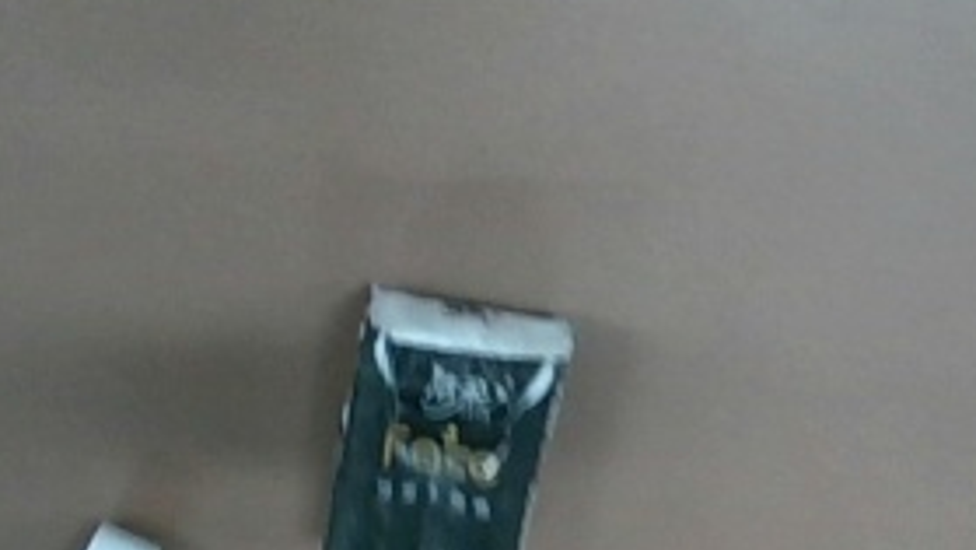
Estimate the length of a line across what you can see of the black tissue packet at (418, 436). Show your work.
Physical size ≈ 5.0 cm
Opposite edges: (345, 419), (536, 464)
Size in the image = √((536 − 345)² + (464 − 419)²) = 196 px
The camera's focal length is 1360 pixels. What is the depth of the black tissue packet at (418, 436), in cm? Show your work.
Depth = focal length × physical size ÷ size in the image = 1360 × 5.0 ÷ 196 = 34.7 cm
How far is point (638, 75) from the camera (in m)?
0.335
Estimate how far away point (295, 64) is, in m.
0.336
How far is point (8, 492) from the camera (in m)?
0.380
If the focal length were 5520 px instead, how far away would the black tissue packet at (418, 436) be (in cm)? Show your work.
Depth = focal length × physical size ÷ size in the image = 5520 × 5.0 ÷ 196 = 140.8 cm
